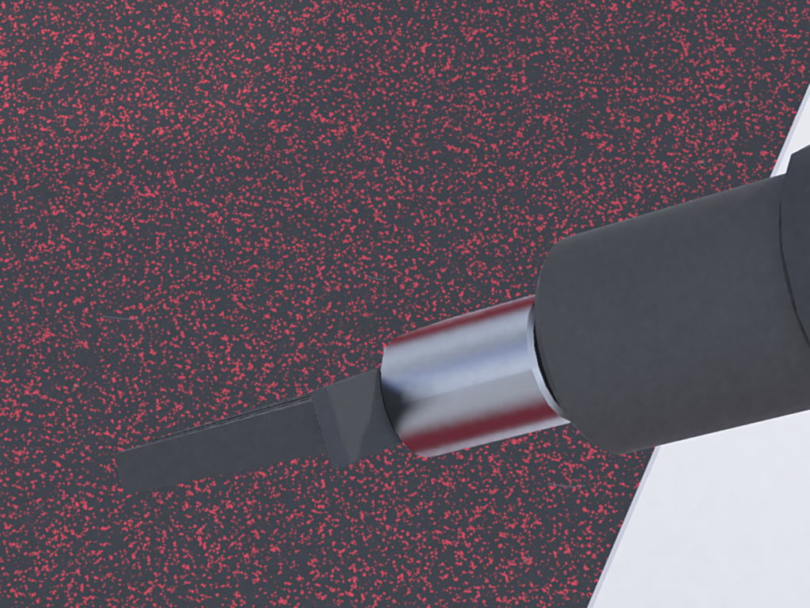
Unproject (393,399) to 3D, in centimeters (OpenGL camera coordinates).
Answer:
(-0.3, -2.5, -63.4)

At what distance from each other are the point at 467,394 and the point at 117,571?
3.130 ft

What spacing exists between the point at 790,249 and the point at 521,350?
78mm

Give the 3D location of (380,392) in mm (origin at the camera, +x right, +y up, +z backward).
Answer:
(-6, -23, -637)

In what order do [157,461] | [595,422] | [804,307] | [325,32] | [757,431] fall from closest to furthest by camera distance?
[804,307] < [595,422] < [157,461] < [757,431] < [325,32]

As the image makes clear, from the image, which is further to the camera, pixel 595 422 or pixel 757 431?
pixel 757 431

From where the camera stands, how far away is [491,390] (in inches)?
24.38

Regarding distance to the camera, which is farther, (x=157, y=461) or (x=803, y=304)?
(x=157, y=461)

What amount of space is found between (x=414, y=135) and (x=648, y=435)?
1096mm

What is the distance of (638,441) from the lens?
0.618m

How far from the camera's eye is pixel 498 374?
2.025 ft

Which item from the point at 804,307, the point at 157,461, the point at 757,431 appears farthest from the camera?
the point at 757,431

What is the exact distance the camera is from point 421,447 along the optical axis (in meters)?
0.638

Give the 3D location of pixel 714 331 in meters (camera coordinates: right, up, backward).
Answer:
(0.074, -0.007, -0.587)

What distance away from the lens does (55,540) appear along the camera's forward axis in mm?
1557

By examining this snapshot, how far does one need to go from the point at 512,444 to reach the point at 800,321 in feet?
3.304

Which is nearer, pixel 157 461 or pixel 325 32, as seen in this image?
pixel 157 461

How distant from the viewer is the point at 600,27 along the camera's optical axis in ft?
5.706

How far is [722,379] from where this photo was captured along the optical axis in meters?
0.592

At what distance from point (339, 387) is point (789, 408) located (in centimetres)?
11.3

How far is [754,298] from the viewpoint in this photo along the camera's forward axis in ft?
1.906

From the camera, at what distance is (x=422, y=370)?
0.629m

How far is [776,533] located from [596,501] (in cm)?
67.2
